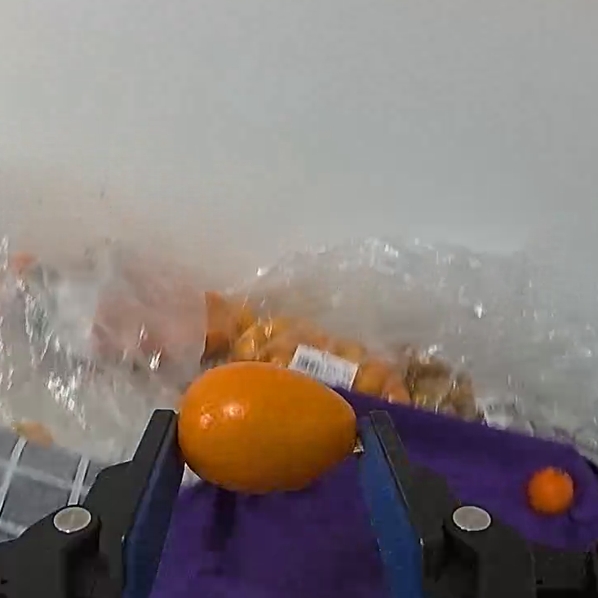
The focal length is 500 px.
Determine the physical width of the oval orange fruit @ (258, 427).
=> 39 mm
When you look at this photo, can you tell me which of the two, the fuzzy purple towel or the oval orange fruit @ (258, 427), is positioned farther away from the camera that took it?
=> The fuzzy purple towel
